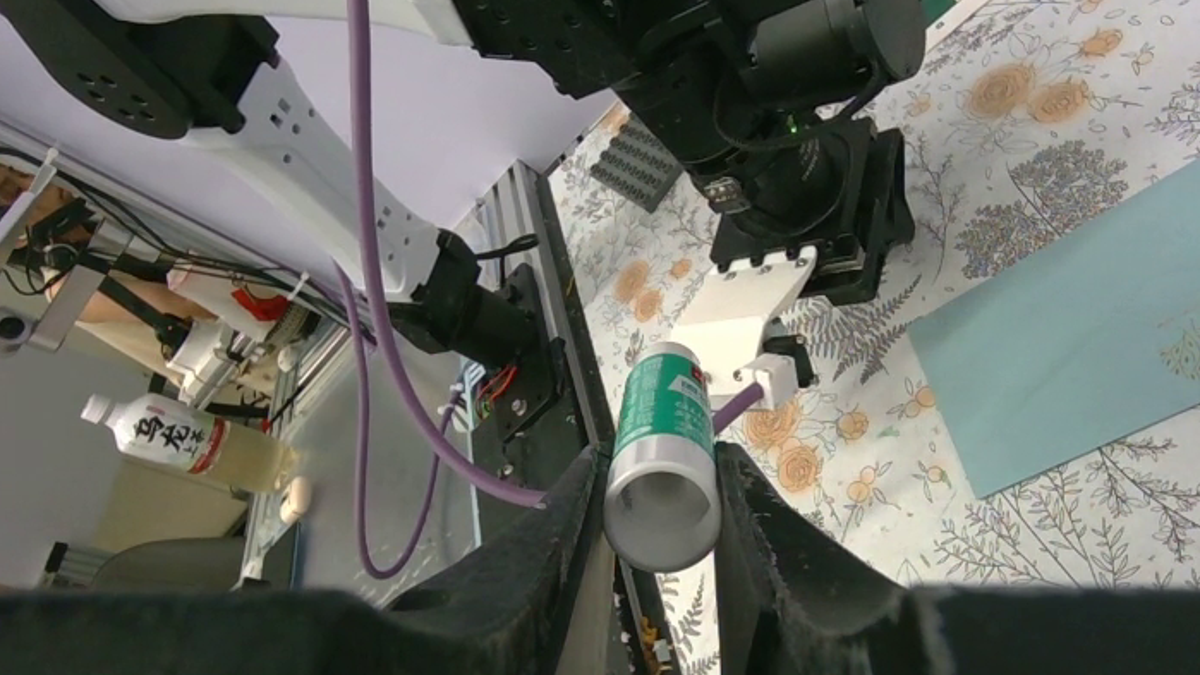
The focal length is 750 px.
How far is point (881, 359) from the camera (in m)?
0.416
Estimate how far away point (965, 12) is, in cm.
48.7
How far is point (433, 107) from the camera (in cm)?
83.2
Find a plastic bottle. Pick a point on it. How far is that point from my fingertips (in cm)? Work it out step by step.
Where the fingertips would meet: pixel (664, 457), depth: about 14.9 cm
Plastic bottle: pixel (172, 435), depth: about 86.6 cm
Ahead = object depth - fingertip depth = 86.6 - 14.9 = 71.7 cm
Right of the fingertips: about -58.2 cm
Down from the fingertips: about 6.4 cm
Distance = sqrt(ahead^2 + right^2 + down^2) = sqrt(71.7^2 + (-58.2)^2 + 6.4^2) = 92.6 cm
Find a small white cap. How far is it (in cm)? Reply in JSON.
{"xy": [96, 407], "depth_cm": 84.2}
